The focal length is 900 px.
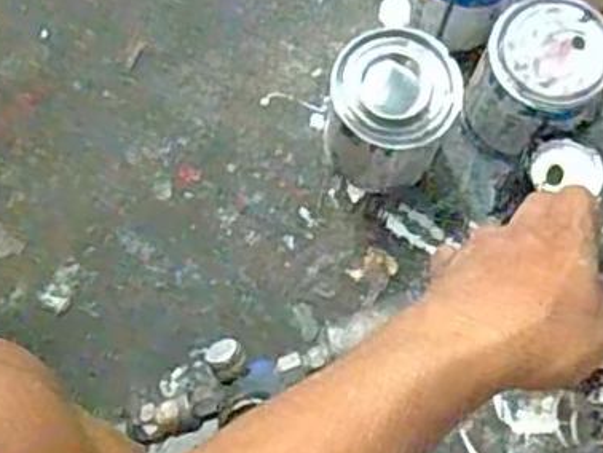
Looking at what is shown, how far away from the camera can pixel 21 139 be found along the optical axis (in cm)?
84.8

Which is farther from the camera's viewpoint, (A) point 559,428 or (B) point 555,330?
(A) point 559,428

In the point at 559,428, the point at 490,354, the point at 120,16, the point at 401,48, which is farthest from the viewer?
the point at 120,16

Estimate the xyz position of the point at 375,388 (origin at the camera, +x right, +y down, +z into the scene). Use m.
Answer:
(0.028, 0.062, 0.347)

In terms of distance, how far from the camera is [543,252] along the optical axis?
43.0 cm

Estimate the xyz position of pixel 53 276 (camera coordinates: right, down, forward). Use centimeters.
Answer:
(-22.6, 4.6, 82.0)

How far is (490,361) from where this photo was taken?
368 millimetres

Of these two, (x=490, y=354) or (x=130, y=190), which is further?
(x=130, y=190)

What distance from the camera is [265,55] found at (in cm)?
87.9

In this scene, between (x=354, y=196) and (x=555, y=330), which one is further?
(x=354, y=196)

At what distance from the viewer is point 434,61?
0.726 meters

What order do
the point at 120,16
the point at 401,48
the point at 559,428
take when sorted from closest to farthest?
the point at 401,48, the point at 559,428, the point at 120,16

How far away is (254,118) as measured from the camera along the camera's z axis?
86.1cm

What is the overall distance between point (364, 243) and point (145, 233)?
202 mm

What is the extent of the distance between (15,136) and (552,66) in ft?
1.615

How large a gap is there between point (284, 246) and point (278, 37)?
0.211m

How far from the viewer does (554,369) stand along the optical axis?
1.286ft

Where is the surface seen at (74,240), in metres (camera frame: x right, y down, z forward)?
(-0.210, 0.012, 0.831)

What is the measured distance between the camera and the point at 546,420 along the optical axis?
0.804 metres

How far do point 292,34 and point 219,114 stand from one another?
0.357 ft

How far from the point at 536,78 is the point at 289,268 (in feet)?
0.896

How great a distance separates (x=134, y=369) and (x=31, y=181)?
205 millimetres

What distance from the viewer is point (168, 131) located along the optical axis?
0.855 metres
